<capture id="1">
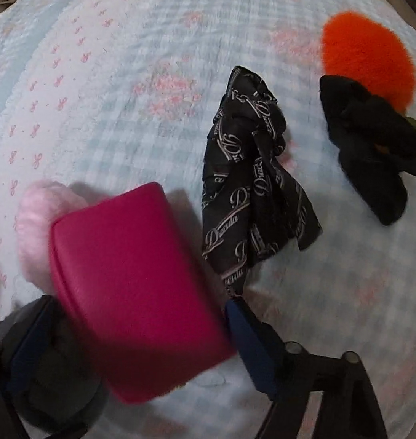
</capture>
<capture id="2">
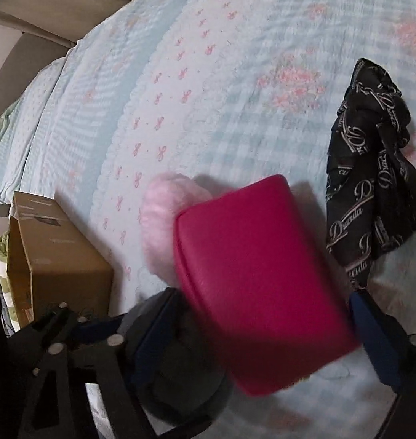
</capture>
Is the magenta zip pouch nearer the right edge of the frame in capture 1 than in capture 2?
no
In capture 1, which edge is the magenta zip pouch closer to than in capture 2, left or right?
left
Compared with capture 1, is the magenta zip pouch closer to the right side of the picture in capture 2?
yes
